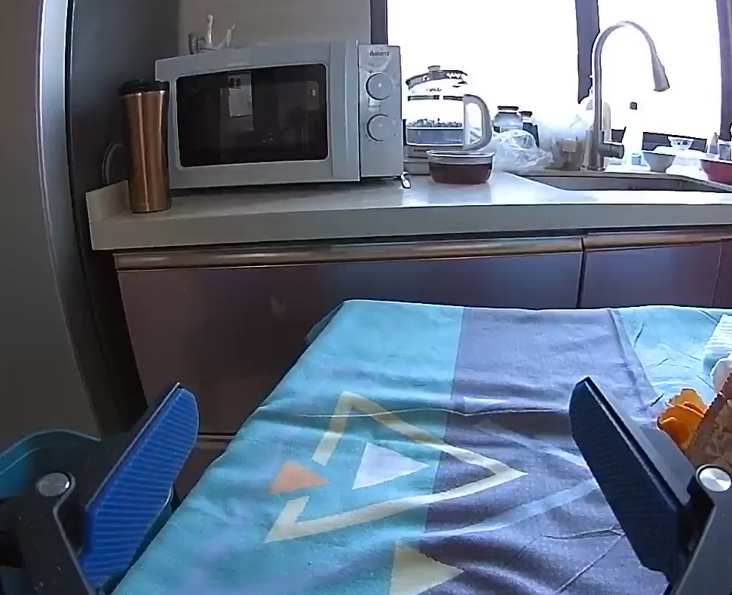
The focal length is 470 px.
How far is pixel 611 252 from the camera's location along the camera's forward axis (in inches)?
26.22

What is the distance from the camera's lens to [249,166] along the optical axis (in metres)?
0.760

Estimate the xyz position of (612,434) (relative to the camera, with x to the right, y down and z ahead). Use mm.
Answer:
(52, 30, 86)

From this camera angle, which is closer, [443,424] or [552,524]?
[552,524]

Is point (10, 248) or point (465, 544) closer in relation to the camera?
point (465, 544)

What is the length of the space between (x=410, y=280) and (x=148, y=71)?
688 mm

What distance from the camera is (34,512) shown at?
0.059 m

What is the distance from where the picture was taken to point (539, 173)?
103.3cm

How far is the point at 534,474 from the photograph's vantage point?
252 millimetres

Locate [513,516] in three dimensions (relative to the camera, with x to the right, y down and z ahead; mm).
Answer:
(78, 120, 222)

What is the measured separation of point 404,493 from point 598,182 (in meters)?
1.076

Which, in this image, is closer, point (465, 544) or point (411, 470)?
point (465, 544)

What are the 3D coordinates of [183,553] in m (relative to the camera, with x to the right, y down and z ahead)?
(-0.093, 0.132, 0.198)

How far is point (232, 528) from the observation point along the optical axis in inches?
8.56

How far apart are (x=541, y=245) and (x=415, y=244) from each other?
0.194 meters

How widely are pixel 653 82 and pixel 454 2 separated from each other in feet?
2.017

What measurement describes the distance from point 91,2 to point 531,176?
0.971 meters

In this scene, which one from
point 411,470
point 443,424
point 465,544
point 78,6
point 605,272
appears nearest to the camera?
point 465,544

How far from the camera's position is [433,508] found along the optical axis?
23.3 cm

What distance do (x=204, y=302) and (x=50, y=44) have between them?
0.428m

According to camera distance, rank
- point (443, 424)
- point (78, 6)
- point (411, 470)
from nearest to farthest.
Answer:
point (411, 470), point (443, 424), point (78, 6)

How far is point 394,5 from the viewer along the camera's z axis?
111.3 cm

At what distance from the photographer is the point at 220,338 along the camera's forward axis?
2.172 feet
